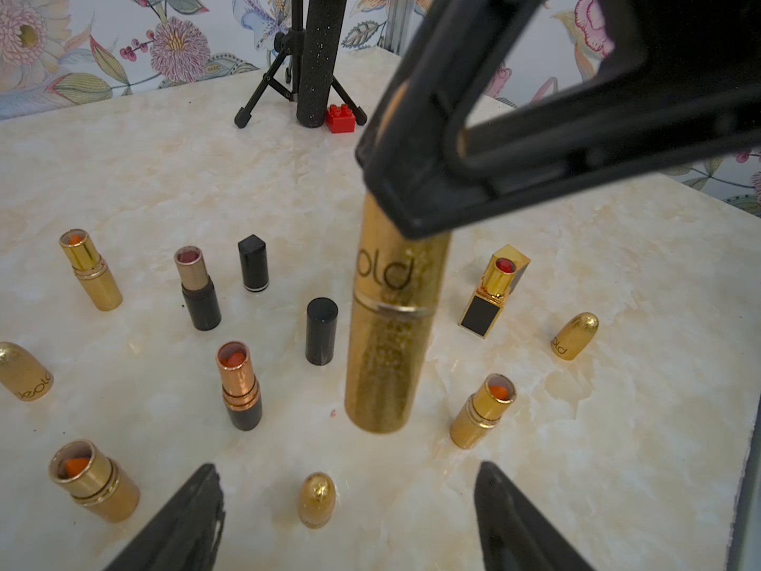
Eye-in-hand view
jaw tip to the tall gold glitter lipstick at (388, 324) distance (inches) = 1.8
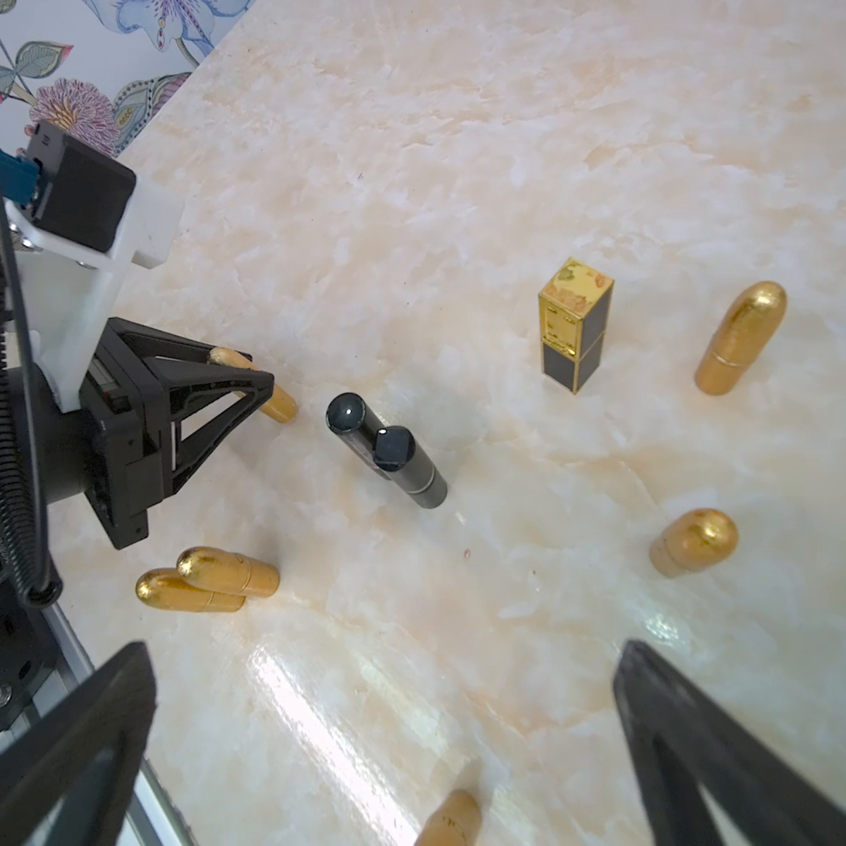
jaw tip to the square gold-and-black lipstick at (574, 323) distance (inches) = 6.4
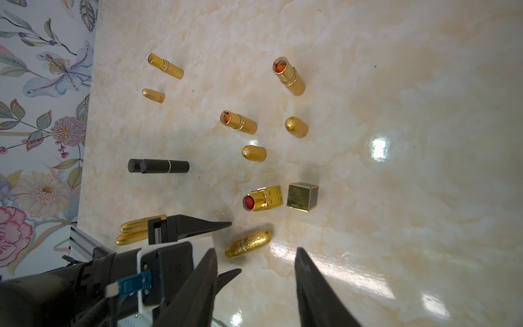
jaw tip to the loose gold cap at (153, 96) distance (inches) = 14.6
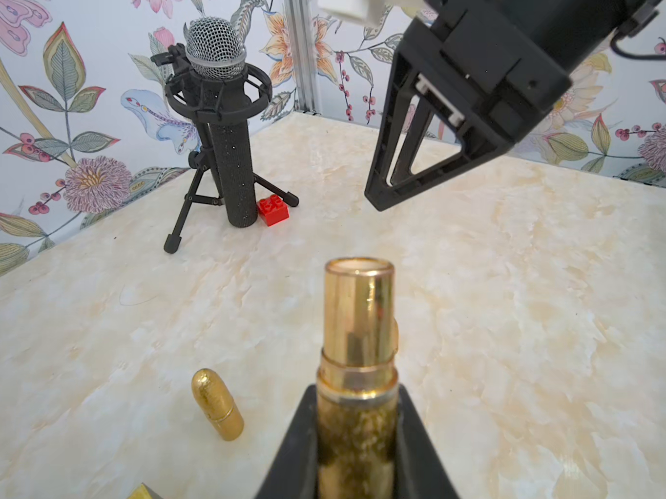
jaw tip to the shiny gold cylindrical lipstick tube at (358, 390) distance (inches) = 1.1
